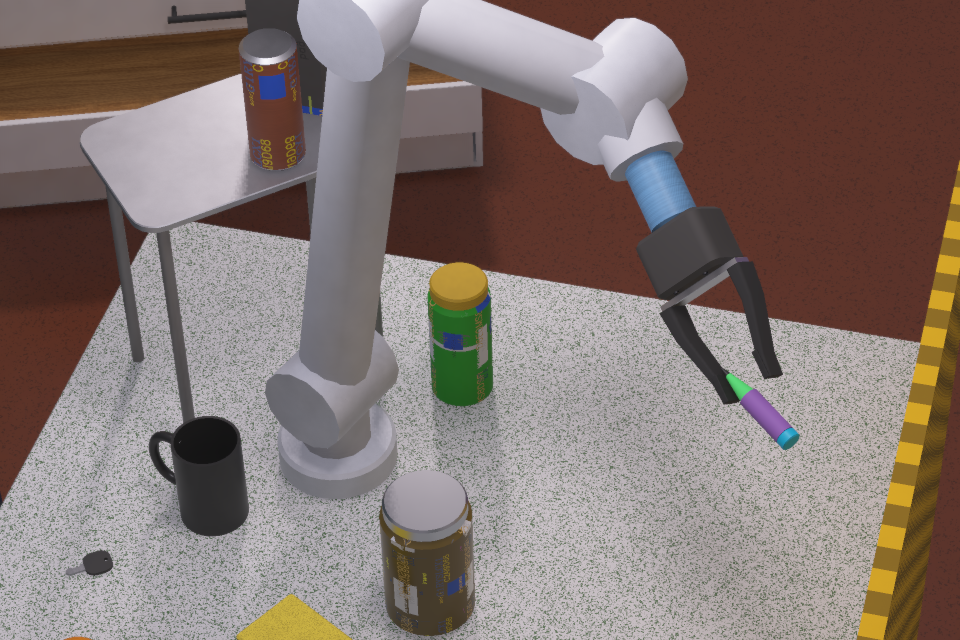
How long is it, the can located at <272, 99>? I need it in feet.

Roughly 0.5ft.

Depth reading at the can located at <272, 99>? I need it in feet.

Roughly 8.0ft.

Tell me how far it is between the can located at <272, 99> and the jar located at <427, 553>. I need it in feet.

Roughly 1.4ft.

